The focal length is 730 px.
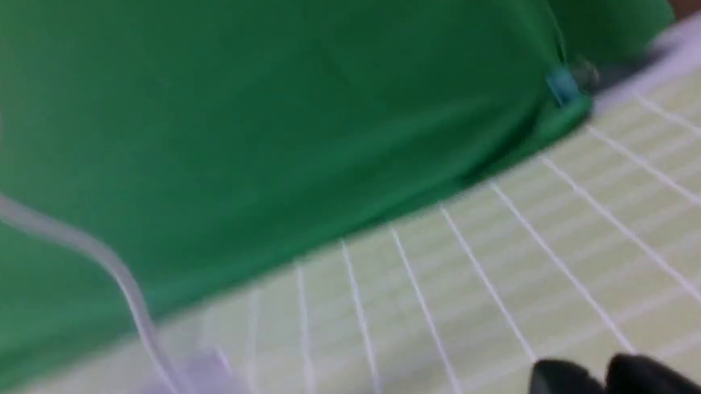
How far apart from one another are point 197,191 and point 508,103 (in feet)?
0.946

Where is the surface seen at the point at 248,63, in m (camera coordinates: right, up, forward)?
(-0.084, 0.111, 0.604)

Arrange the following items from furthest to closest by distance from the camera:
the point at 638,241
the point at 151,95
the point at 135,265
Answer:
the point at 135,265
the point at 151,95
the point at 638,241

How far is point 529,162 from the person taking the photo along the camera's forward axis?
2.127 feet

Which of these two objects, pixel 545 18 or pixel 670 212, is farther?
pixel 545 18

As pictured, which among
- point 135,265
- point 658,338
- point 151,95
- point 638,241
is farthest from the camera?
point 135,265

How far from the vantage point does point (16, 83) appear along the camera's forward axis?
58.5 centimetres

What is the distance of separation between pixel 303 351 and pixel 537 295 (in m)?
0.180

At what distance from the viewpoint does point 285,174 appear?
65.5 centimetres

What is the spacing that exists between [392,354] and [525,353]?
0.314ft

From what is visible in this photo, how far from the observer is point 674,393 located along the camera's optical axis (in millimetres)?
86

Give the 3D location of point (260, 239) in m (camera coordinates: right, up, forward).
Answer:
(-0.085, -0.041, 0.682)

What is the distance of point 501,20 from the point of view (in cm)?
61.9

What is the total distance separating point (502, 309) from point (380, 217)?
20.8cm

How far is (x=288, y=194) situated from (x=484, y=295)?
0.225 m

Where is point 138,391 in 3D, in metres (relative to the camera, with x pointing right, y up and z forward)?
(-0.127, -0.117, 0.428)

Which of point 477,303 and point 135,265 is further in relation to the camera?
point 135,265

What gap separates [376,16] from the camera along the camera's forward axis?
60.2cm

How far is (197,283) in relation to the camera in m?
0.691

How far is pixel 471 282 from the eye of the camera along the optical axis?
0.533 meters

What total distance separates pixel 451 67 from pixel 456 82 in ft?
0.048

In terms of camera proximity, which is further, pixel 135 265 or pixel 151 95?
pixel 135 265

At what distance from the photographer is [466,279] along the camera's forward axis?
0.538m
